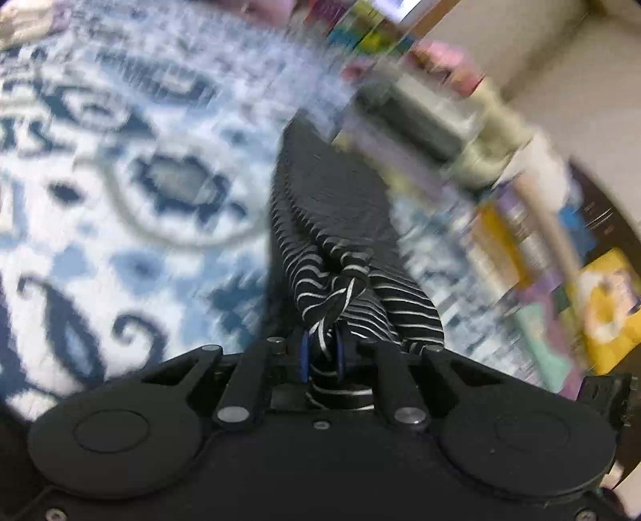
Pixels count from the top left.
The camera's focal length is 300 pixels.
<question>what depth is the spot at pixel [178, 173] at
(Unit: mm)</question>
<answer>Approximately 231mm</answer>
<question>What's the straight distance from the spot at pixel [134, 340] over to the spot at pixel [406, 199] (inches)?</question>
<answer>Approximately 20in</answer>
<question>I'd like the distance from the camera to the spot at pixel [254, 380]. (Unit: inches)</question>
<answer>Approximately 3in</answer>
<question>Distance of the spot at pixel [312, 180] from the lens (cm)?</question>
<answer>Approximately 32cm</answer>
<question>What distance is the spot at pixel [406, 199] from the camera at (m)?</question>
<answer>Approximately 0.54m</answer>
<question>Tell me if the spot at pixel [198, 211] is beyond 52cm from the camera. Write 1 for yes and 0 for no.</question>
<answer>0</answer>
